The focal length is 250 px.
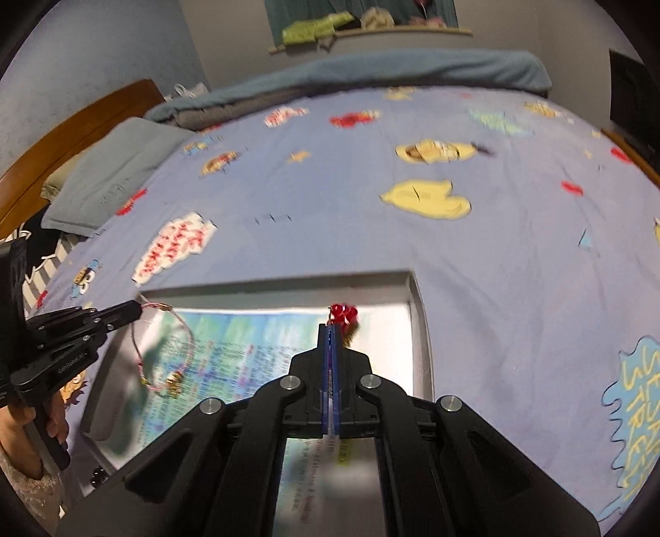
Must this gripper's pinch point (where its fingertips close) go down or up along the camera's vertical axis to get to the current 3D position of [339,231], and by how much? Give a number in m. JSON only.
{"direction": "up", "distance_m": 0.076}

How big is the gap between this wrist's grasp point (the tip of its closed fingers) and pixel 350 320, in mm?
43

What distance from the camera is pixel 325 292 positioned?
180 millimetres

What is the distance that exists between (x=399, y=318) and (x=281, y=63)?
223.2 cm

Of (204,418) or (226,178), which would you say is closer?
(204,418)

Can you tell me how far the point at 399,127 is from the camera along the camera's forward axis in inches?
16.76

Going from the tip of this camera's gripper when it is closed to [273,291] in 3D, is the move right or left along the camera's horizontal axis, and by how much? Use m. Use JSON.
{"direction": "left", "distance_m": 0.041}

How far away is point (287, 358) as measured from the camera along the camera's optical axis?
0.174 meters

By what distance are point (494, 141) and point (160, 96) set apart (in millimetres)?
1875

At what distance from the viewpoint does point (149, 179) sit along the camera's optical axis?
64.1 cm

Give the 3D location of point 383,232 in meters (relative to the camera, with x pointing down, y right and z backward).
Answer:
(-0.037, 0.054, -0.236)

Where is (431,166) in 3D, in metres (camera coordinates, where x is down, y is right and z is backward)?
(-0.140, 0.141, -0.300)

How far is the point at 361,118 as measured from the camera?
509mm

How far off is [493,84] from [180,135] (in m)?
1.285

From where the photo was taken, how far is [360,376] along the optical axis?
0.282 feet

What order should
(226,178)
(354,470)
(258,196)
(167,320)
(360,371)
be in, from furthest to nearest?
(226,178) → (258,196) → (167,320) → (354,470) → (360,371)

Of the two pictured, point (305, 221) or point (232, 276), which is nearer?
point (232, 276)

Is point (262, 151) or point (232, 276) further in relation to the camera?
point (262, 151)

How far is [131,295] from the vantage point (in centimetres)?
28.8

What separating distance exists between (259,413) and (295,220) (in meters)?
0.246

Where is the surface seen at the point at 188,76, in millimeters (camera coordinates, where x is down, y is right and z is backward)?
(-1586, -1124, -1380)

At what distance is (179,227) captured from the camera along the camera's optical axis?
37.0cm

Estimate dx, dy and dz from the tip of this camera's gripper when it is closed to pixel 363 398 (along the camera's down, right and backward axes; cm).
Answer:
(0.6, 1.1, 5.3)

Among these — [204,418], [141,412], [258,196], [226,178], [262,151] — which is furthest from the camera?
[262,151]

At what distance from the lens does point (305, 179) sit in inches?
14.02

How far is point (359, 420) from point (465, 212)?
23.1 cm

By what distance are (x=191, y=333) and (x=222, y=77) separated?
7.852 feet
